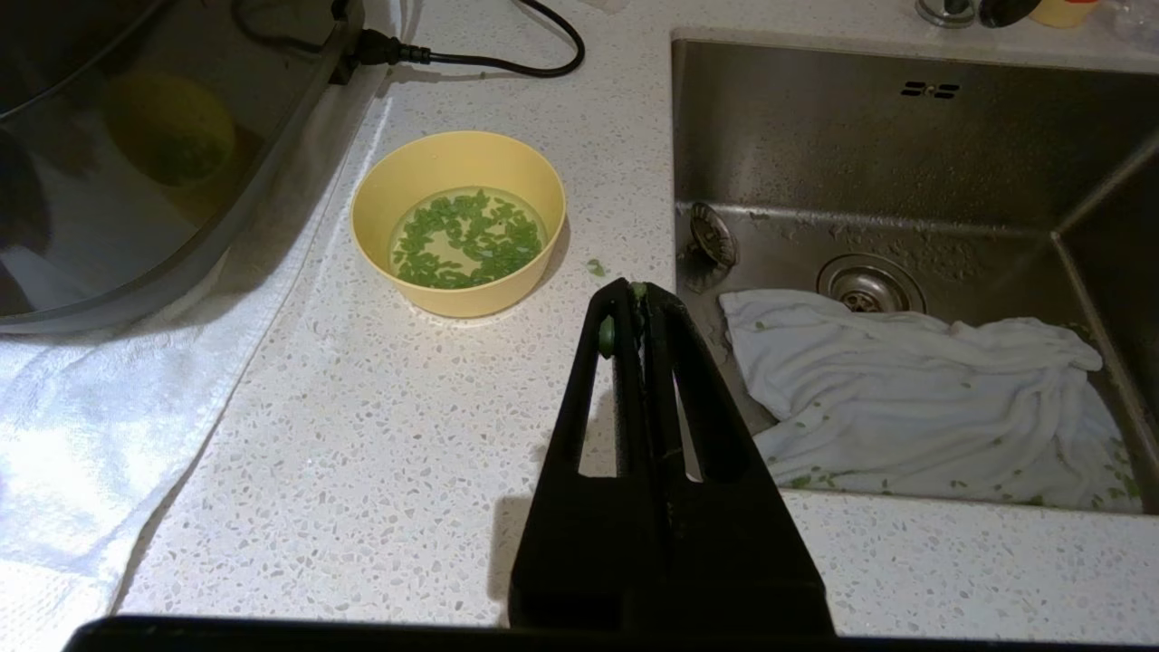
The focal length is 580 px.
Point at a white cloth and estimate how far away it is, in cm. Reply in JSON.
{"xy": [927, 408], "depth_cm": 46.4}
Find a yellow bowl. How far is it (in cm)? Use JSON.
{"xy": [456, 159], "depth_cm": 35.3}
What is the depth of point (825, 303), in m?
0.52
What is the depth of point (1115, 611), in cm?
26.6
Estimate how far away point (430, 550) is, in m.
0.28
